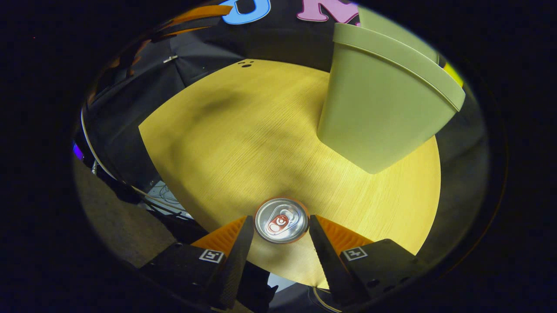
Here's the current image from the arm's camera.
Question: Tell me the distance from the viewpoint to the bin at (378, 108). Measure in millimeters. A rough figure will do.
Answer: The photo places the bin at (378, 108) at a depth of 132 mm.

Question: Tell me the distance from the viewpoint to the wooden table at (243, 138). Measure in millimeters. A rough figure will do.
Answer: The photo places the wooden table at (243, 138) at a depth of 296 mm.

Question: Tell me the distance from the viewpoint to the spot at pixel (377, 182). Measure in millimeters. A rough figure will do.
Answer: The photo places the spot at pixel (377, 182) at a depth of 225 mm.

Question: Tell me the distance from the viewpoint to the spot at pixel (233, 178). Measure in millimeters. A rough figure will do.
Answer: The photo places the spot at pixel (233, 178) at a depth of 247 mm.

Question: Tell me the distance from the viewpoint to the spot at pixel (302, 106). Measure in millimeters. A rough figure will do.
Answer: The photo places the spot at pixel (302, 106) at a depth of 346 mm.

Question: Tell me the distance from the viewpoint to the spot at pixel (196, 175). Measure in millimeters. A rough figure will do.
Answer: The photo places the spot at pixel (196, 175) at a depth of 252 mm.

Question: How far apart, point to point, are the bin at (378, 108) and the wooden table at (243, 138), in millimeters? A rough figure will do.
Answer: The vector from the bin at (378, 108) to the wooden table at (243, 138) has a length of 259 mm.

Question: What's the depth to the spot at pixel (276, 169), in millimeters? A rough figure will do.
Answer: The spot at pixel (276, 169) has a depth from the camera of 254 mm.

